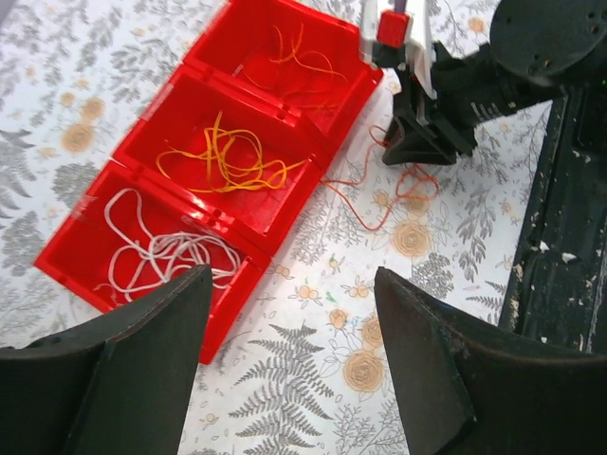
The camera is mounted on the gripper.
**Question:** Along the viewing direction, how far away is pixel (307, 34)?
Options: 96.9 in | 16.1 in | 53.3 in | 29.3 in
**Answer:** 16.1 in

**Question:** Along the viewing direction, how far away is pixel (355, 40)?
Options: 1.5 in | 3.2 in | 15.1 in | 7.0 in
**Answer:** 15.1 in

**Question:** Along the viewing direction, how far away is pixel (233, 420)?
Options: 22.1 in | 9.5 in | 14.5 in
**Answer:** 14.5 in

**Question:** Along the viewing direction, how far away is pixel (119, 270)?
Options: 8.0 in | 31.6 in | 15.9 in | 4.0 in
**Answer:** 15.9 in

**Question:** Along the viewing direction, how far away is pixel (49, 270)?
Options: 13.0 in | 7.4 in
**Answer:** 13.0 in

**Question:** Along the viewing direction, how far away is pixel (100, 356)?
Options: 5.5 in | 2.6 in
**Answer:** 2.6 in

